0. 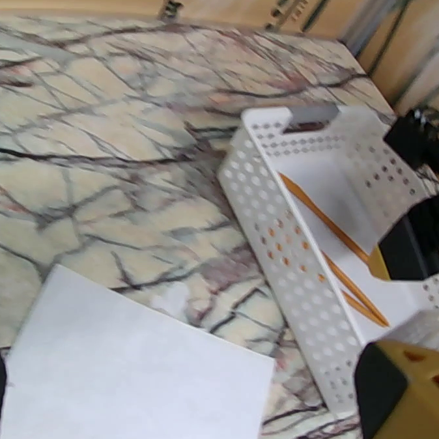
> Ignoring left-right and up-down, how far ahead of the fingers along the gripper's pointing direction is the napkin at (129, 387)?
114 mm
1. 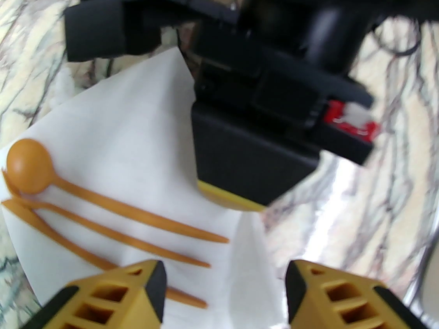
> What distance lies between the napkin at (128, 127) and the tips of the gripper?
111 mm
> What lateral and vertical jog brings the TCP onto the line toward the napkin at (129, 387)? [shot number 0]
28 mm to the left, then 196 mm down
